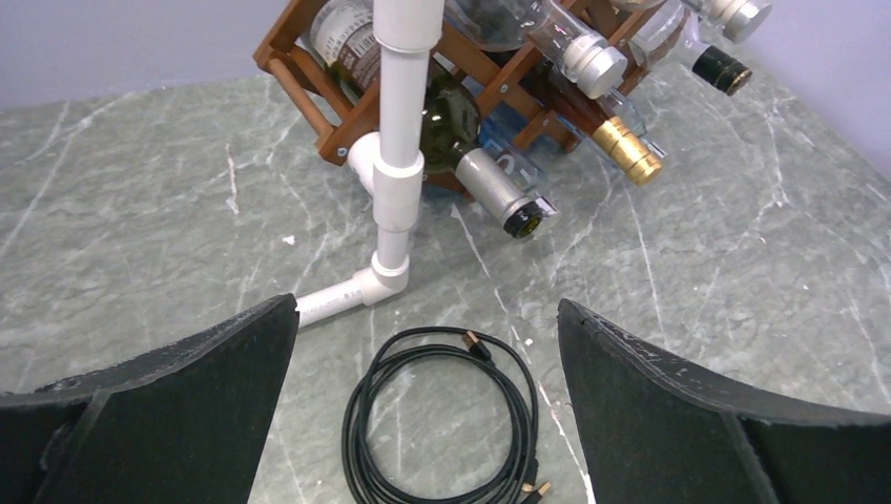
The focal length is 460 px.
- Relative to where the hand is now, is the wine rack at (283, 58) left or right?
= left
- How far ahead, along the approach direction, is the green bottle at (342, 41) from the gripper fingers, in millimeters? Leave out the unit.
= 284
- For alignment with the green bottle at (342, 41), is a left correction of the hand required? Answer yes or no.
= Yes.
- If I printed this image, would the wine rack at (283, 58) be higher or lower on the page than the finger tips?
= Higher.
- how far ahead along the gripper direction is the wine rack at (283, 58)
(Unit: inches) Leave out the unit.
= 10.8
